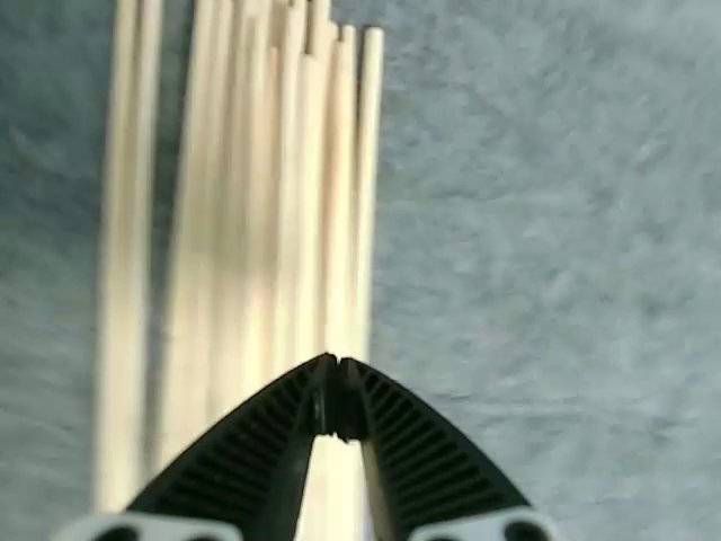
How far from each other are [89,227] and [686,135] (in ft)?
0.691

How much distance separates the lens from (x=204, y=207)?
6.48 inches

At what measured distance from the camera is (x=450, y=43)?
174mm

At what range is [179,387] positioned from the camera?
0.163 meters

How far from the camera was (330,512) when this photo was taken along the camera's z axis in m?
0.167

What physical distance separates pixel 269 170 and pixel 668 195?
0.477ft

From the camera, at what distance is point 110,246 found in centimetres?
16.0

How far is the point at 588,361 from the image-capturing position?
0.188 metres

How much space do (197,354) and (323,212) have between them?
62 millimetres

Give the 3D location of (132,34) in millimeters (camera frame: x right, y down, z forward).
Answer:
(-75, -74, 159)

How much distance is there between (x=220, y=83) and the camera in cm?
16.3

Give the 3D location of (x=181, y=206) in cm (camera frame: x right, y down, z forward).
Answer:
(-6.2, -2.1, 16.4)

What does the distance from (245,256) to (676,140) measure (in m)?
0.162

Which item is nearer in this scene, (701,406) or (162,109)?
(162,109)

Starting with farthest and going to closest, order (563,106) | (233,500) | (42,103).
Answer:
(563,106), (42,103), (233,500)

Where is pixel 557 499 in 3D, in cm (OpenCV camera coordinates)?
(6.8, 8.5, 18.9)

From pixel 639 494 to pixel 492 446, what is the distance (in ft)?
0.205

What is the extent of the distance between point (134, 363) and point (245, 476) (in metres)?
0.092

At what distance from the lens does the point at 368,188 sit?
173 mm

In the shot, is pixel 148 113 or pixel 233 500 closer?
pixel 233 500

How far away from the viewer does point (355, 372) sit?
121 millimetres

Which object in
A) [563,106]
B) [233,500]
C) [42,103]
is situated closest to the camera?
[233,500]
